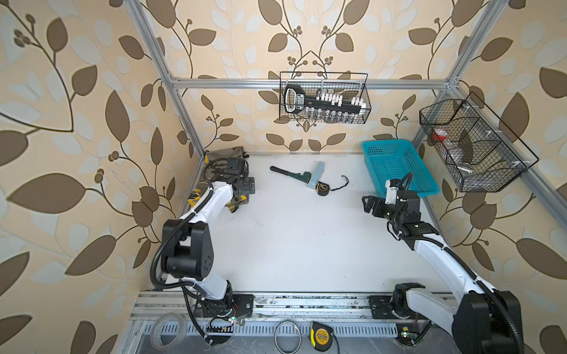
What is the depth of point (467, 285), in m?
0.44
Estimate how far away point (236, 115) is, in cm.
106.8
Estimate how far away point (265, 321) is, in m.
0.73
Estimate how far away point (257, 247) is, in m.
1.15
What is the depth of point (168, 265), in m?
0.46
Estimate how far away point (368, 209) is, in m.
0.79
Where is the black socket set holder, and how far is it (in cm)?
(295, 101), 86.6 cm
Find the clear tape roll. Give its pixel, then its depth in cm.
(168, 331), 71.4 cm
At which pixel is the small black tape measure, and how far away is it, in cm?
(322, 189), 103.9 cm
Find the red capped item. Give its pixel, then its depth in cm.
(440, 134), 82.1 cm
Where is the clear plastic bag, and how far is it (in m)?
(456, 155), 0.815 m
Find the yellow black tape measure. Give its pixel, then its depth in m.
(320, 336), 0.677 m
